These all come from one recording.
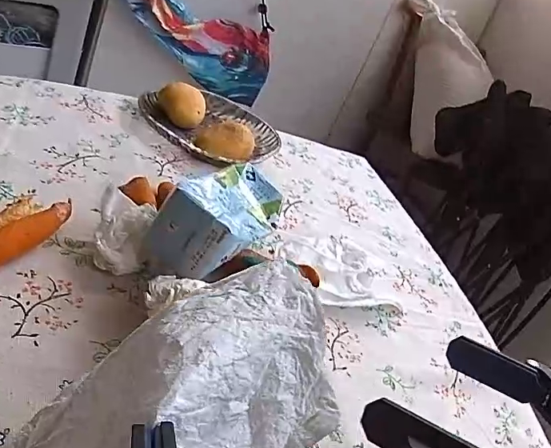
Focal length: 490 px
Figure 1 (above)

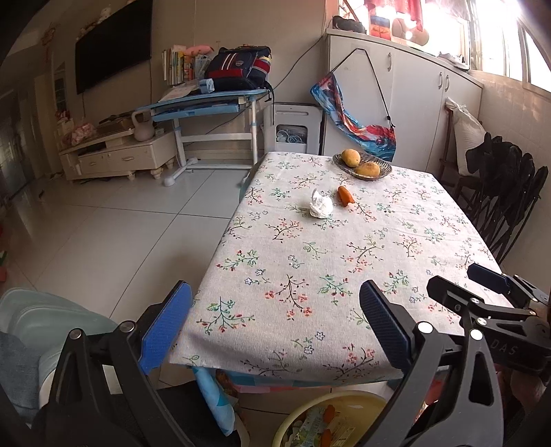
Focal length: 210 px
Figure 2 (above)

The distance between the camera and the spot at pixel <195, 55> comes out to 1051mm.
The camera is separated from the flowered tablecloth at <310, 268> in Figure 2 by 250mm.
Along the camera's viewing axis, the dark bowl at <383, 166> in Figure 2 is 478mm out.
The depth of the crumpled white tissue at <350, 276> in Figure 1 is 400mm.
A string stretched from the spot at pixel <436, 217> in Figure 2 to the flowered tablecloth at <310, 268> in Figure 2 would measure 298mm.
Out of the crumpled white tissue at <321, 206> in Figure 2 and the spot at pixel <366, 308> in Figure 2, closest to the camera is the spot at pixel <366, 308> in Figure 2.
